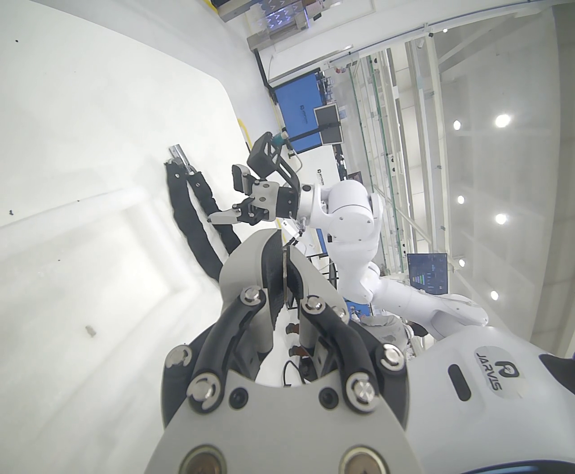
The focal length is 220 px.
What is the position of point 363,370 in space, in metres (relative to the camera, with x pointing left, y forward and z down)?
(-0.025, 0.063, 0.038)

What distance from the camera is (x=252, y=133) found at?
9.308 feet

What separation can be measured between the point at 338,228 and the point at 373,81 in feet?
16.77

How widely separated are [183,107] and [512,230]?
4.44m

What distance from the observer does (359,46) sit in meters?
3.09

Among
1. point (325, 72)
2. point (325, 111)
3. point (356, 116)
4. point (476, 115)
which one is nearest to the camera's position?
point (325, 111)

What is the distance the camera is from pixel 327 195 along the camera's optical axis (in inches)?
15.40

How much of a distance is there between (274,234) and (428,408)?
443 millimetres

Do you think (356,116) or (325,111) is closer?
(325,111)

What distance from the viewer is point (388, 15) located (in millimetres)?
2818

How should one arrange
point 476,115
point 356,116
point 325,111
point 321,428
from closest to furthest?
point 321,428
point 325,111
point 476,115
point 356,116

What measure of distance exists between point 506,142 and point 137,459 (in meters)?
4.42

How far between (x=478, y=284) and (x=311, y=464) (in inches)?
214.77

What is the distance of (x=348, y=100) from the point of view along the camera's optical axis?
4331mm

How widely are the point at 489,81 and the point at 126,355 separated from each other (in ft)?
15.01

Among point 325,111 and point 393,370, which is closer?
point 393,370

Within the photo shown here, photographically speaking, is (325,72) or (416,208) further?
(416,208)

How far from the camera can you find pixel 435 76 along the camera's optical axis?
3.31m

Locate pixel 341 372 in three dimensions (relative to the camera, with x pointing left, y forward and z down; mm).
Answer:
(-18, 64, 39)

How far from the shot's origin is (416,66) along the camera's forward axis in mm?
3437

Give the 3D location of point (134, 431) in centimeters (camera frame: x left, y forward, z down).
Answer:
(15.5, 21.0, 19.8)

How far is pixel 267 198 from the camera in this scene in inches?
14.57

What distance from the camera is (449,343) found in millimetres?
420
